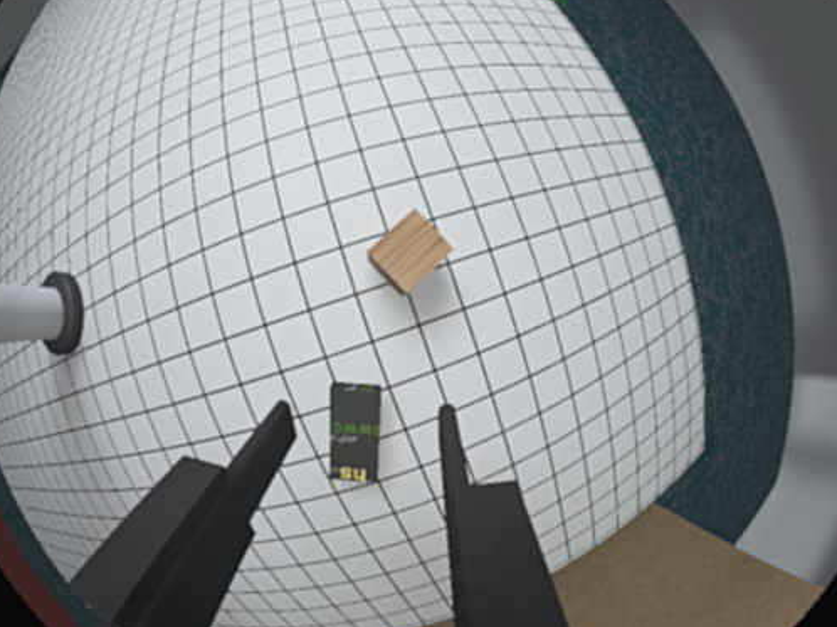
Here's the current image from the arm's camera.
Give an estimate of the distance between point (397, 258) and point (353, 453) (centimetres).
14.7
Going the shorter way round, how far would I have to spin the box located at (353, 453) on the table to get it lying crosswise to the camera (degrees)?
86
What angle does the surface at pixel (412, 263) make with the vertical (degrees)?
90
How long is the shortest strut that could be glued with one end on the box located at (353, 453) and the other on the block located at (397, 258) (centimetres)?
7.1
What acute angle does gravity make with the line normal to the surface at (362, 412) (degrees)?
0
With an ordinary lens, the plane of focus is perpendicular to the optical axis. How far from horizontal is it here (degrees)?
9
